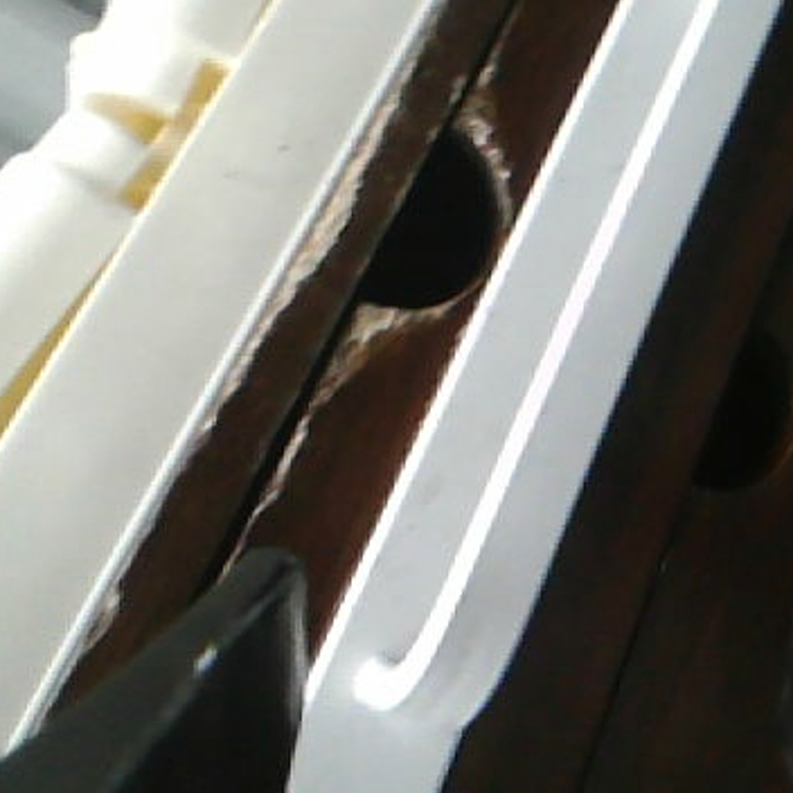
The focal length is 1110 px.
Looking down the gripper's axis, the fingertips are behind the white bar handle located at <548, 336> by 9 cm.
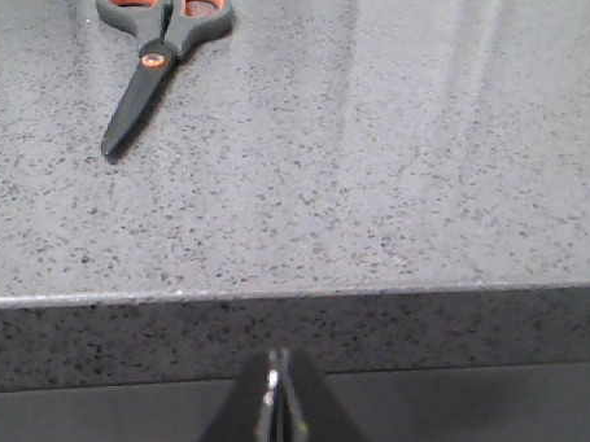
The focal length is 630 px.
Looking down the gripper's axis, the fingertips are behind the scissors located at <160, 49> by 23 cm.
